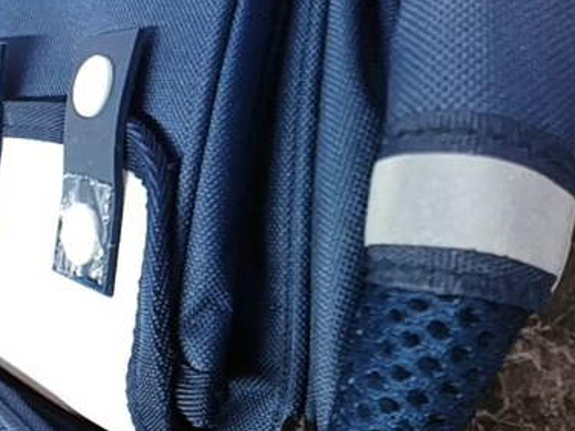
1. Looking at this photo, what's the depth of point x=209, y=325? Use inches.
3.8 in
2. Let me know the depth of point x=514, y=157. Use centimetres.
6.4 cm
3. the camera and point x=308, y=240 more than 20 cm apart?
no
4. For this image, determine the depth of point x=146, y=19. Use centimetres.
11.0 cm
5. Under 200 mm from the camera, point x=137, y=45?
yes
